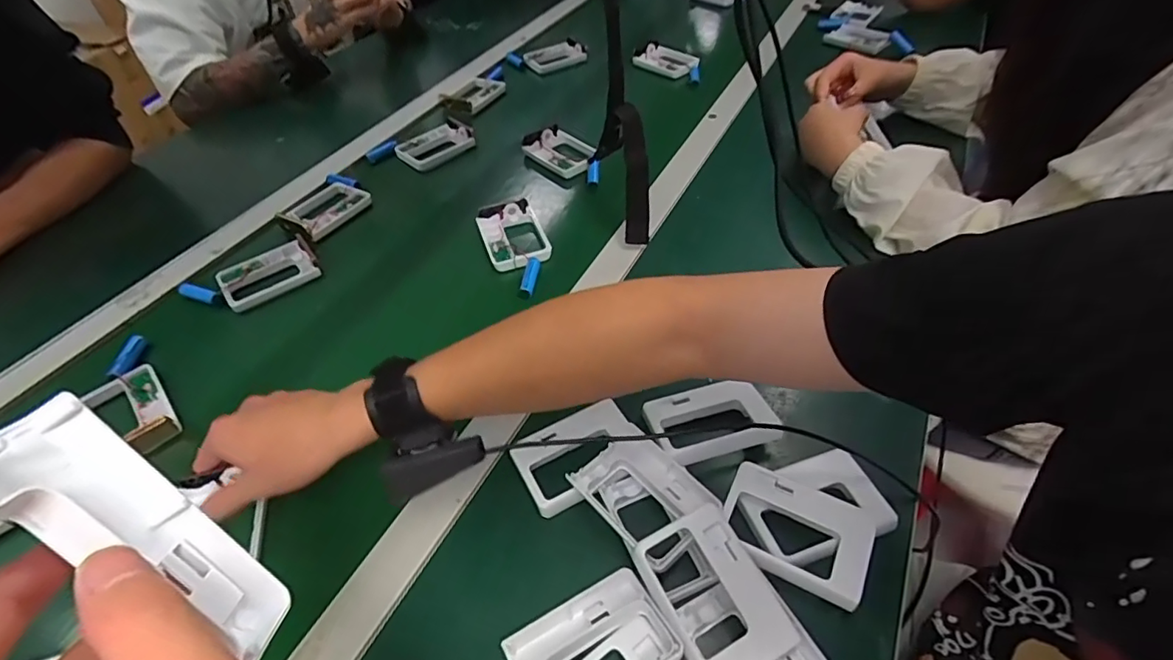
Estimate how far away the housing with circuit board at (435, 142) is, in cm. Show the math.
Edge pixels: (404, 162), (472, 128)
Real span ~ 10.9 cm
Span in pixels = sqrt((472 - 404)**2 + (162 - 128)**2) = 76 px
Focal length ~ 560 px
Distance = focal length * real span / span in pixels = 560 * 10.9 / 76 = 80.3 cm
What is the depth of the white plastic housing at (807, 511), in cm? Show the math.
Edge pixels: (724, 502), (868, 566)
Real span ~ 10.6 cm
Span in pixels = sqrt((868 - 724)**2 + (566 - 502)**2) = 158 px
Distance = focal length * real span / span in pixels = 560 * 10.6 / 158 = 37.6 cm
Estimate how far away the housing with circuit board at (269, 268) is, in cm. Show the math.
Edge pixels: (222, 295), (314, 254)
Real span ~ 11.2 cm
Span in pixels = sqrt((314 - 222)**2 + (295 - 254)**2) = 101 px
Distance = focal length * real span / span in pixels = 560 * 11.2 / 101 = 62.1 cm
